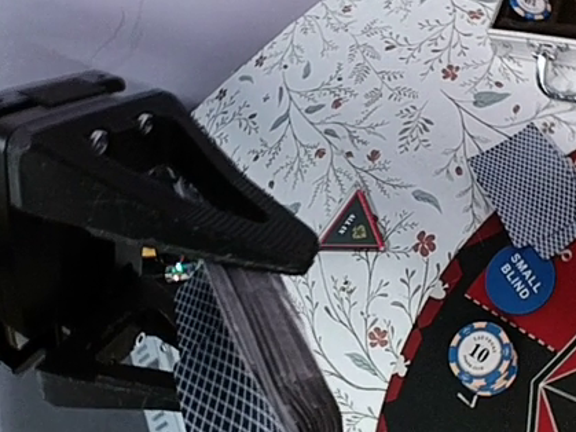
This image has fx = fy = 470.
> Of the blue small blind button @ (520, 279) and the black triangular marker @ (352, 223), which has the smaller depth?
The blue small blind button.
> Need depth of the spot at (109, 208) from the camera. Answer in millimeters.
106 millimeters.
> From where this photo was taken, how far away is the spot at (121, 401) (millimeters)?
137 millimeters.
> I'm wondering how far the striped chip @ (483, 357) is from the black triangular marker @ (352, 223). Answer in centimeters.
15.8 centimeters.
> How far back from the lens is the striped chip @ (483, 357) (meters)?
0.260 meters.
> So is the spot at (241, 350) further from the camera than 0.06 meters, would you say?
Yes.
